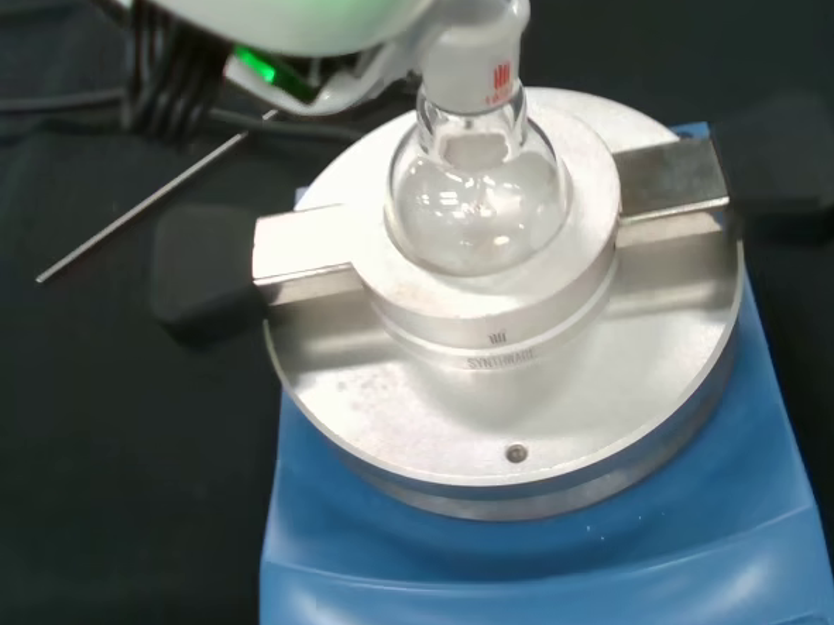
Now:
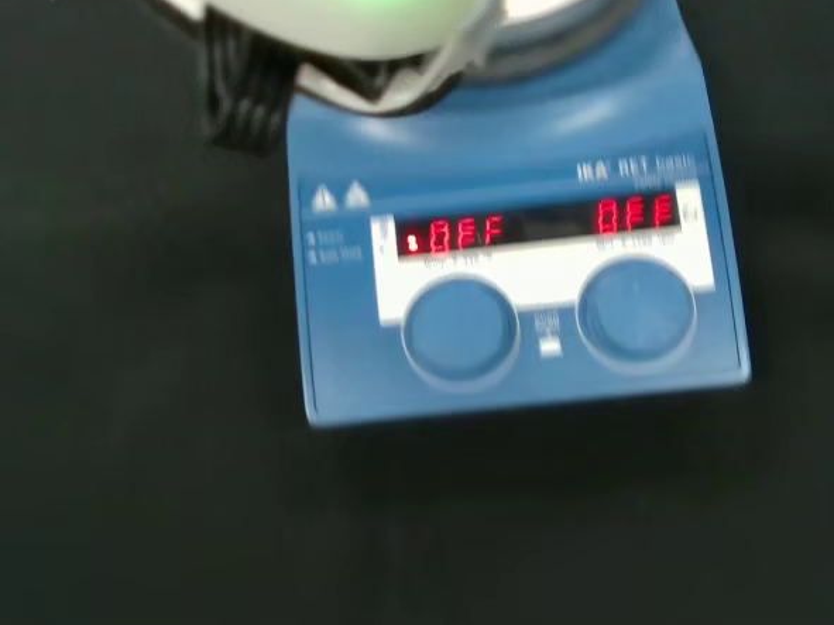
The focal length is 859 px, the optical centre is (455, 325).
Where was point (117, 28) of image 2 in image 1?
[98, 366]
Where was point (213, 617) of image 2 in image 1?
out of view
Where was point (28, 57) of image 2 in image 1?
out of view
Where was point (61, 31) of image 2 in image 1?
[36, 370]
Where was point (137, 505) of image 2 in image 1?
out of view
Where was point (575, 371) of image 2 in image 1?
out of view
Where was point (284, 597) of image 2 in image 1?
out of view
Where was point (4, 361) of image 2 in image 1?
out of view
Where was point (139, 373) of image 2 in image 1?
out of view
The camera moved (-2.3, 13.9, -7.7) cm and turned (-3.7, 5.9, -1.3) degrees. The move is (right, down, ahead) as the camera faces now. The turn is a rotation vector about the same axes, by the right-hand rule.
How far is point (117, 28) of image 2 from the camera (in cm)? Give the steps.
Match in image 1: (98, 366)
Lens distortion: small
Without the rotation = (98, 366) rotated by (3.7, -5.9, 1.3) degrees = (-11, 302)
Disparity in y = 302 - 28 = 274 px
Pixels from centre = 302 - 325 = -23 px
Depth = (focal length · move down - pixels from centre · move ahead) / disparity = (859 · 13.9 - (-23) · (-7.7)) / 274 = (11940.1 - 177.1) / 274 = 11763 / 274 = 42.9 cm
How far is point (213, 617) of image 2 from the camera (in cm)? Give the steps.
Match in image 1: out of view, so can't triangulate
Depth ≈ 30.0 cm
